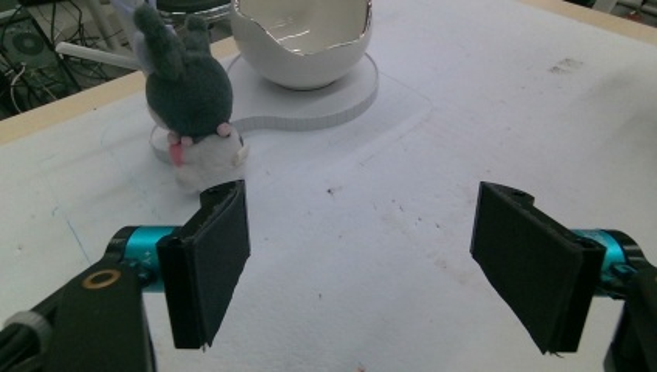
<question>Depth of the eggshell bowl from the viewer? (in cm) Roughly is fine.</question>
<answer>Approximately 36 cm</answer>
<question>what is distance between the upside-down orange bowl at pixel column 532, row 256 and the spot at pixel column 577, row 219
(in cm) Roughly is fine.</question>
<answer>This photo doesn't show any upside-down orange bowl.</answer>
